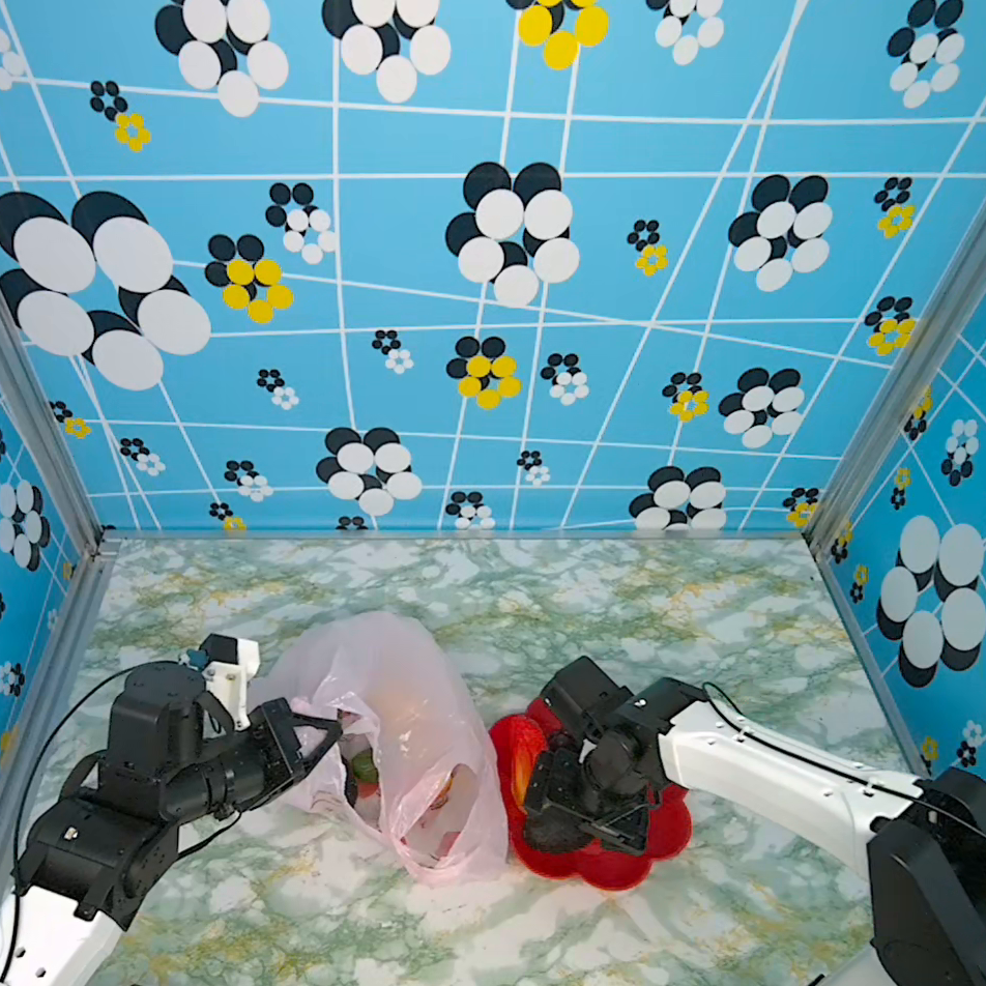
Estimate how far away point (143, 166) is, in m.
0.84
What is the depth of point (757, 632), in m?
1.11
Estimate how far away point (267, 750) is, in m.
0.62
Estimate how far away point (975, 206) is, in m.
0.87
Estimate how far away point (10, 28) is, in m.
0.75
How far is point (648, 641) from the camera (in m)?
1.10
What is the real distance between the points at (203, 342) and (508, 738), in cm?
65.3
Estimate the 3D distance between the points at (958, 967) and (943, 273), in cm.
84.9
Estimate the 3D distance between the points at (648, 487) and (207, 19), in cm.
83.5
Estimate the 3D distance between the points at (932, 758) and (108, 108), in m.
1.26
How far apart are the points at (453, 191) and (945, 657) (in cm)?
85.0
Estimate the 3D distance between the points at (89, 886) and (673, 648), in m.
0.85
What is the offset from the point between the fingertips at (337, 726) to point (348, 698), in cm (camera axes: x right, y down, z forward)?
0.5, -1.8, 6.8
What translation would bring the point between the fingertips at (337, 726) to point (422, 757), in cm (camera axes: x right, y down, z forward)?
8.2, 5.3, 12.0
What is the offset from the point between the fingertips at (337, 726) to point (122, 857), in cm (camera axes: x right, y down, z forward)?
-11.8, 4.8, -22.1
